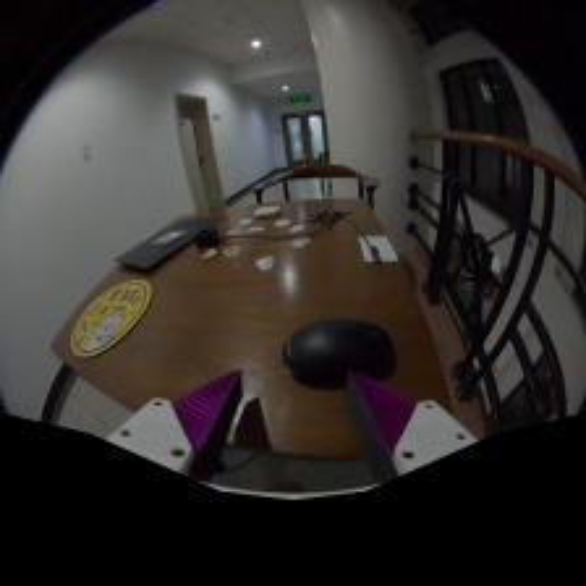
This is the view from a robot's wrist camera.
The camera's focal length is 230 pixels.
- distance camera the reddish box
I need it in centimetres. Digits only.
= not found
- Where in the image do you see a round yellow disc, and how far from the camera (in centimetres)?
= 111,317, 31.8 cm
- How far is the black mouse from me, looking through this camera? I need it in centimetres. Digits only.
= 18.8
